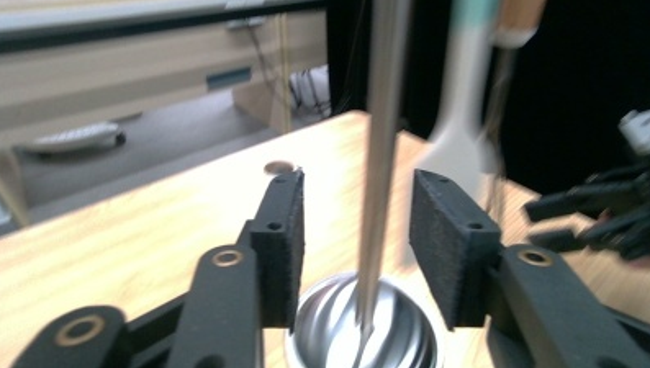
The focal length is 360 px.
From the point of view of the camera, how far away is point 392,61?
177mm

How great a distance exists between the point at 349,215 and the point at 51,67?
1193 millimetres

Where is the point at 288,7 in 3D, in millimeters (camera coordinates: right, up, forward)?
(-129, 631, 1250)

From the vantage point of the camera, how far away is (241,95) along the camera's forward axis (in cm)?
199.9

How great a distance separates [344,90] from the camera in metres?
1.517

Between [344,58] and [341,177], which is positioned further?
[344,58]

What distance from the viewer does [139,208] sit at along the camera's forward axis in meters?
0.480

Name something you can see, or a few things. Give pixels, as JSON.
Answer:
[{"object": "spatula", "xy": [465, 107]}]

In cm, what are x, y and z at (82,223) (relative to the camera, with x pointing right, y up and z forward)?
(-31.6, -5.1, 45.5)

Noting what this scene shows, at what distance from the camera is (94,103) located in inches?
48.81

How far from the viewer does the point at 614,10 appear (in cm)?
73.9

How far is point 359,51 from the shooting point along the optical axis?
4.513ft

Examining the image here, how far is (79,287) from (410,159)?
481 mm

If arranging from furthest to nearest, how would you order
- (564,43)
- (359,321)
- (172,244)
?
(564,43), (172,244), (359,321)

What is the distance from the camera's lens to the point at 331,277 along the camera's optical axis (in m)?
0.384

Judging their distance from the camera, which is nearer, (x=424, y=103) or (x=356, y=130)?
(x=356, y=130)

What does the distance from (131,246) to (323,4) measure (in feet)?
3.952

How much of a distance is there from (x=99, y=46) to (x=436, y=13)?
1.101 m
